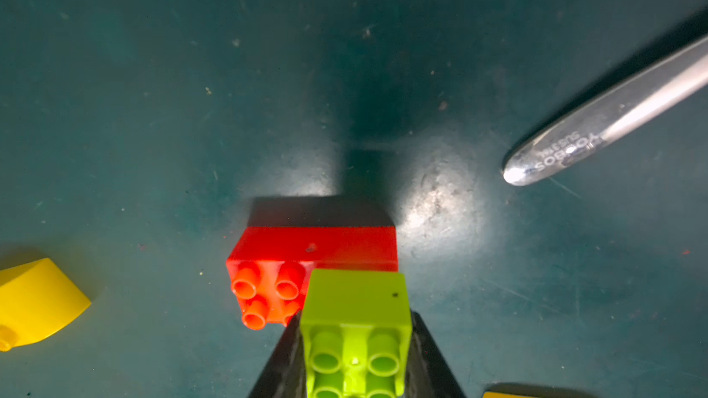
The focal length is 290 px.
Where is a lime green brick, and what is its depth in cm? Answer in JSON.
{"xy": [357, 323], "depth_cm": 7.9}
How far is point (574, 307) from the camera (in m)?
0.124
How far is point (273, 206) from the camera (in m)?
0.115
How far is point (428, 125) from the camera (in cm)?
9.5
